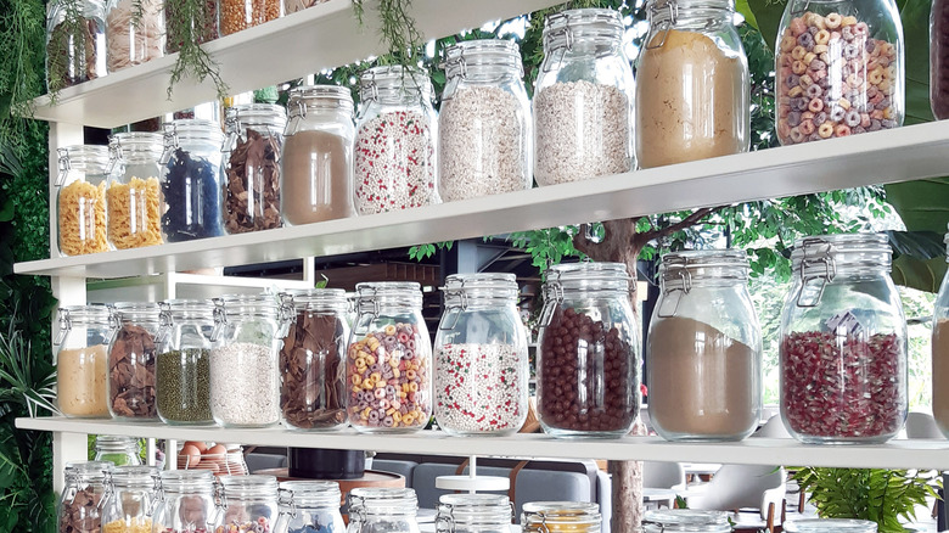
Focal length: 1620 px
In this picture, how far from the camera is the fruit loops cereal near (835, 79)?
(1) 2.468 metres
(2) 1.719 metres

2

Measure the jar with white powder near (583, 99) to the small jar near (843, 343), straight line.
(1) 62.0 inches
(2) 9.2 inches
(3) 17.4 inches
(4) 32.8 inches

3

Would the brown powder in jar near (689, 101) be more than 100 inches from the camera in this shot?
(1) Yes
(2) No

2

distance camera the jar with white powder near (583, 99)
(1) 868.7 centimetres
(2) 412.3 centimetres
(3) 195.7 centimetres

3

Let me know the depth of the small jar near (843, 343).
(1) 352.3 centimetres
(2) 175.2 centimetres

2

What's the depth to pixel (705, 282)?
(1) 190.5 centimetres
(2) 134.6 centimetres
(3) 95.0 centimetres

1

